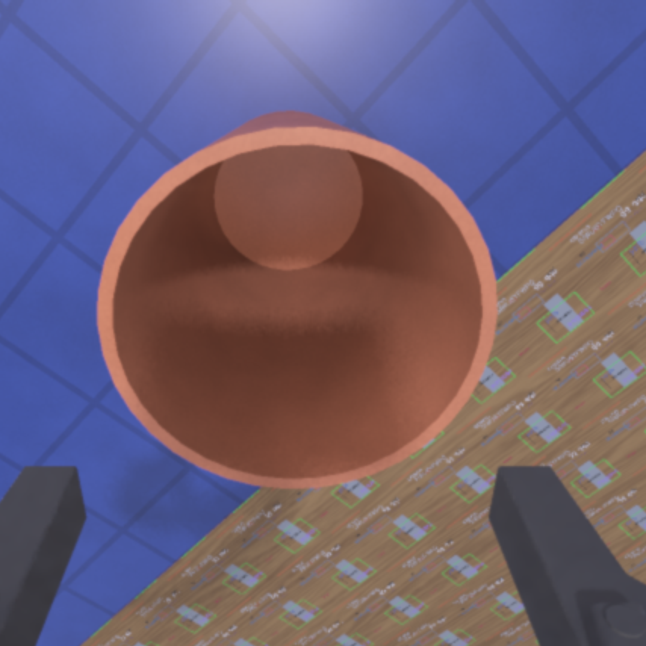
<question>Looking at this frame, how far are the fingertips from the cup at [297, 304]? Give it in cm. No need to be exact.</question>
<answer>Roughly 11 centimeters</answer>
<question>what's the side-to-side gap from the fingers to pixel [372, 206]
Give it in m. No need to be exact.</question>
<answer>0.03 meters to the right</answer>
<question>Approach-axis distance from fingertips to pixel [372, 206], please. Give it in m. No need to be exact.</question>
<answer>Roughly 0.12 meters</answer>
